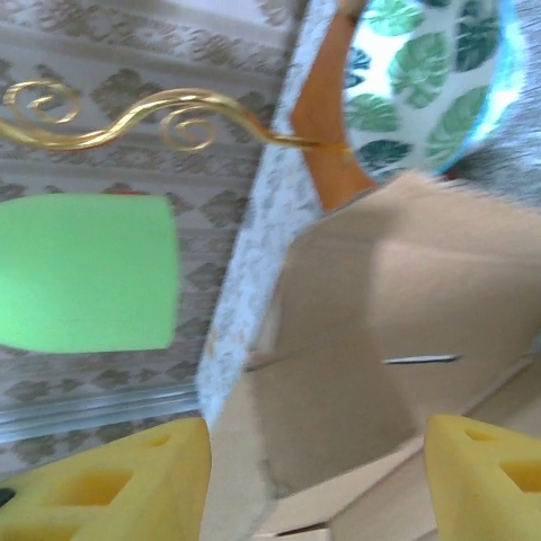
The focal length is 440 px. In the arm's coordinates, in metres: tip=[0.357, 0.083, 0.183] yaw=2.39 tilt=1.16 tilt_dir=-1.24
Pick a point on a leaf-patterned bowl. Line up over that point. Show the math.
Leaf-patterned bowl: pixel (423, 56)
Where the gripper would land: right of the image
Error right in the image ~ -0.128 m
Error up in the image ~ 0.169 m
Image right, in the arm's axes = (cos(yaw), sin(yaw)) = (cos(2.39), sin(2.39)) = (-0.731, 0.683)
Image up, in the arm's axes = (-sin(yaw), cos(yaw)) = (-0.683, -0.731)
Move = error right * image right + error up * image up = -0.128 * (-0.731, 0.683) + 0.169 * (-0.683, -0.731) = (-0.022, -0.211) m
New position = tip + move = (0.357, 0.083) + (-0.022, -0.211) = (0.335, -0.128) m
Length of the move = sqrt((-0.022)**2 + (-0.211)**2) = 0.212 m
Lined up before moving (within 0.02 m)? 0.212 >= 0.02, so no
